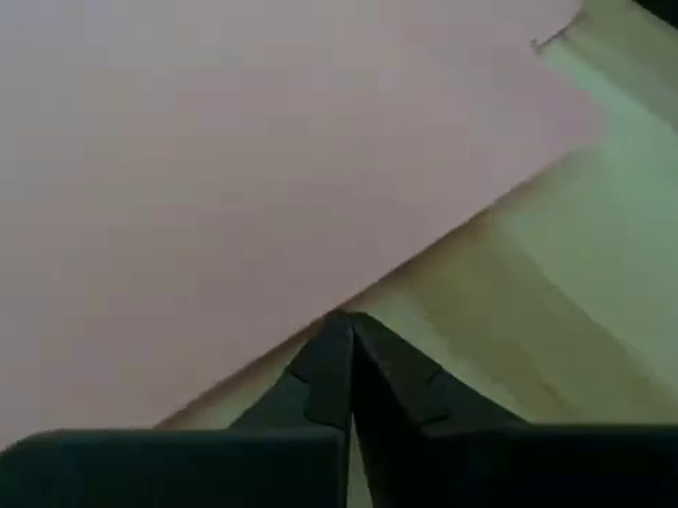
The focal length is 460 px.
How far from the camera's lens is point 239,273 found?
0.112 metres

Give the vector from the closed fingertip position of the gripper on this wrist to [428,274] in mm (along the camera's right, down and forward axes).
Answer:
(18, -14, 2)

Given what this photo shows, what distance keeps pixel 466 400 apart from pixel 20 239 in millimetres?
112

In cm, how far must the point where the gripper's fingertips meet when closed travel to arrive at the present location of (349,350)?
2.6

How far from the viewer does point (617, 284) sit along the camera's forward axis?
11.3cm

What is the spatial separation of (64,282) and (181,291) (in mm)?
29

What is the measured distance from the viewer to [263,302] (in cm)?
11.0

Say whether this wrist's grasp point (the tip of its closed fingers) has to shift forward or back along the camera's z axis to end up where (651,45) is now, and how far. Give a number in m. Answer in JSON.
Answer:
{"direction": "forward", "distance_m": 0.027}

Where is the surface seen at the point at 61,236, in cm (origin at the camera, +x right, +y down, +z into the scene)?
(-7.1, -0.5, 11.3)

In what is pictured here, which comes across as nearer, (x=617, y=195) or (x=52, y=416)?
(x=52, y=416)

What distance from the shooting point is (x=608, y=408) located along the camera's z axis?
10.3cm

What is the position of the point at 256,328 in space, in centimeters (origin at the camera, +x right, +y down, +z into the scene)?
(-2.0, 1.8, 10.8)

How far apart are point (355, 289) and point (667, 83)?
105 millimetres

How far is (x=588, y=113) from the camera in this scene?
128mm

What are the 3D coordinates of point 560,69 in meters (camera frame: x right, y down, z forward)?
(0.062, -0.052, 0.133)

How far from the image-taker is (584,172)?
4.80 inches

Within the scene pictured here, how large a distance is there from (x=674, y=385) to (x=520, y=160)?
6.2 centimetres

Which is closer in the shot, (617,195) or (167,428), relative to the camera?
(167,428)

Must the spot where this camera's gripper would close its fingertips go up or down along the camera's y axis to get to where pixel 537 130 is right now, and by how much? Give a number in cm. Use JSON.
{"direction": "up", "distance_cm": 5.2}

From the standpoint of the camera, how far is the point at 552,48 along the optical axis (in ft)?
0.444

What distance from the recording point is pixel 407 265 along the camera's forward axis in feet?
0.370

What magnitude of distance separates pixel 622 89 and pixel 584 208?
0.040 metres

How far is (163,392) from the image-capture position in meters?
0.102

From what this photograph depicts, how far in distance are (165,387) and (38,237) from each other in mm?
52
